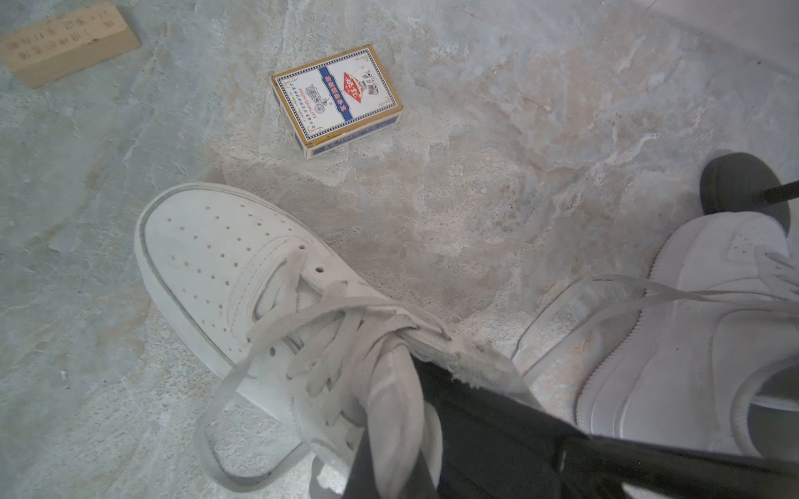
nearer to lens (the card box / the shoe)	the shoe
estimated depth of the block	19cm
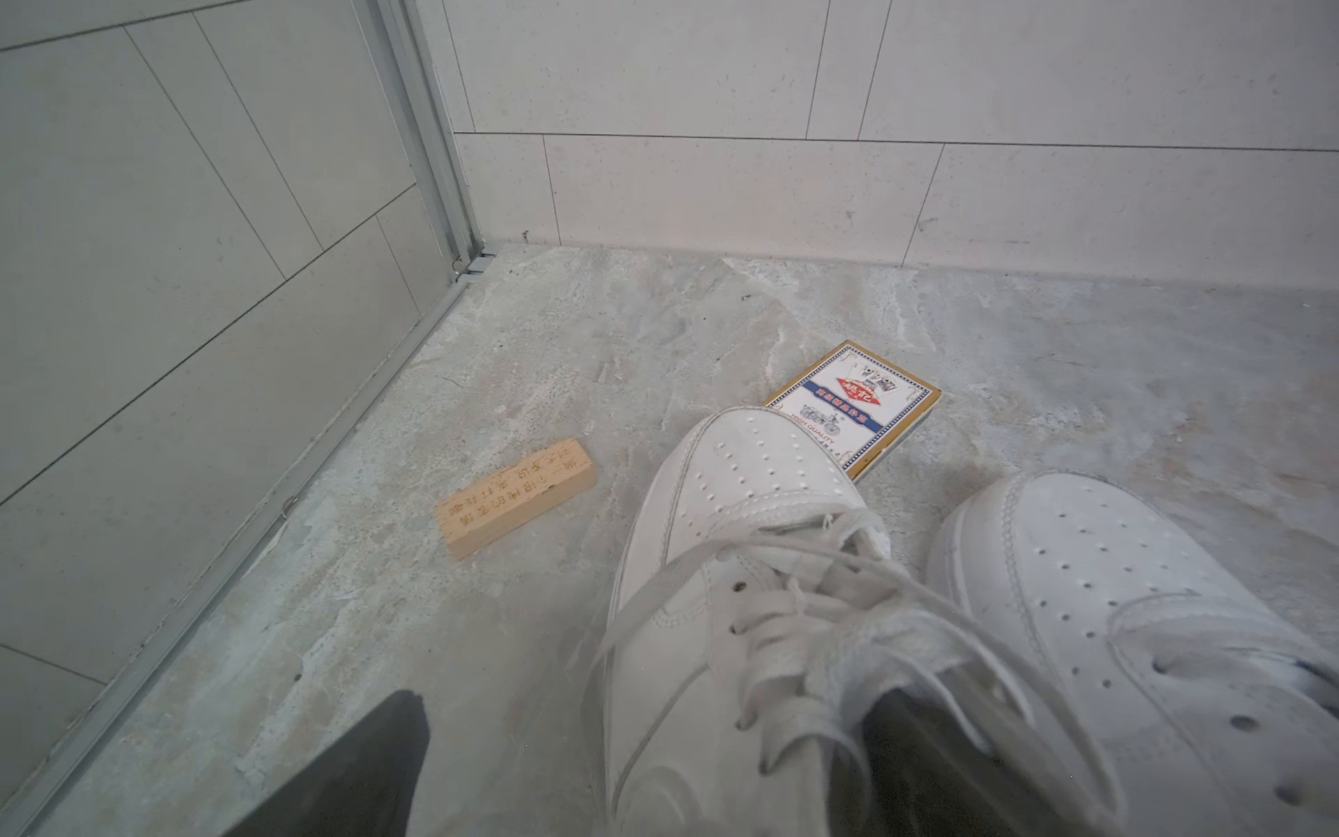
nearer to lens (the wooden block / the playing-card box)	the wooden block
